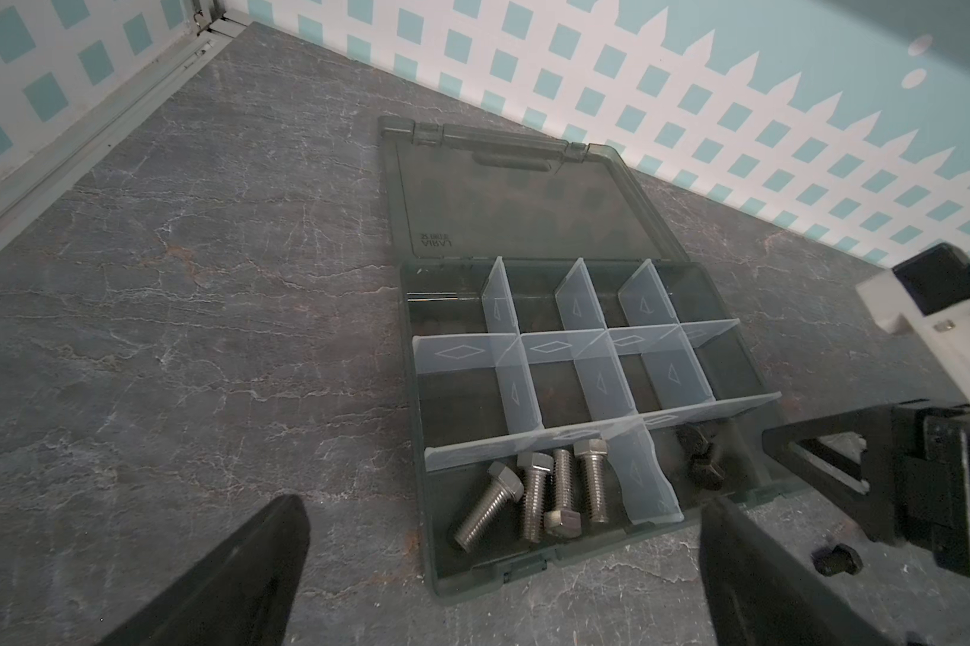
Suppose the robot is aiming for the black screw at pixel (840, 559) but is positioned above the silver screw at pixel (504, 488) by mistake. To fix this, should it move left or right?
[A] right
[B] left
A

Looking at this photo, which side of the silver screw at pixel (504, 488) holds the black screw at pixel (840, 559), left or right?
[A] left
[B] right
B

